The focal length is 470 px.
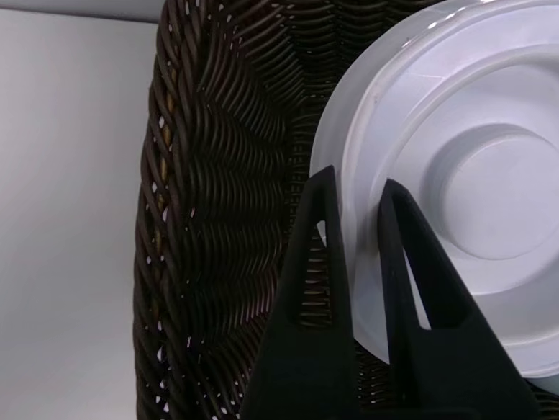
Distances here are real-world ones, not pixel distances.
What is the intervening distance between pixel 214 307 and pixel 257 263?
0.04 meters

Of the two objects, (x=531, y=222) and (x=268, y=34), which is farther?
(x=268, y=34)

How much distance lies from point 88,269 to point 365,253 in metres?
0.18

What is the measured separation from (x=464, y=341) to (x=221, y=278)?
0.12m

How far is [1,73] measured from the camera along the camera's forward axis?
0.960 feet

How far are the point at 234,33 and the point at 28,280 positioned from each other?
18.8 centimetres

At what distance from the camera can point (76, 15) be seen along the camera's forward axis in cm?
29.5

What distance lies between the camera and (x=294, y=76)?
229 mm

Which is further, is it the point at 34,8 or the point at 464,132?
the point at 34,8

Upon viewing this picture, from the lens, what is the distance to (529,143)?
0.15 m

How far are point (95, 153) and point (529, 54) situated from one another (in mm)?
234

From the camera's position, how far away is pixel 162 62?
0.16 meters

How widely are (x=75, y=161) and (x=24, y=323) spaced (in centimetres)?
9.5

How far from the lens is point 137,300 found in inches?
6.11

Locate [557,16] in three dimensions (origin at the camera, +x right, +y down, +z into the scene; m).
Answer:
(0.083, -0.057, 0.130)

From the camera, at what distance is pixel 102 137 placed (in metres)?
0.28

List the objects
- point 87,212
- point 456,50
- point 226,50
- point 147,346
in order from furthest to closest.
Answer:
point 87,212, point 226,50, point 147,346, point 456,50

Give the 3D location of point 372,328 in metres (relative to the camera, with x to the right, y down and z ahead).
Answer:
(0.031, 0.039, 0.153)

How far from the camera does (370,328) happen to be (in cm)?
15.3

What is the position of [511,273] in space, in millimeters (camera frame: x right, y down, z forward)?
(88, 24, 169)

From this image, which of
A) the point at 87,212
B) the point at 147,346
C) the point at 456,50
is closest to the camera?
the point at 456,50

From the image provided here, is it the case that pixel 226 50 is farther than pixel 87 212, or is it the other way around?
pixel 87 212

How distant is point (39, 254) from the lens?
275 millimetres
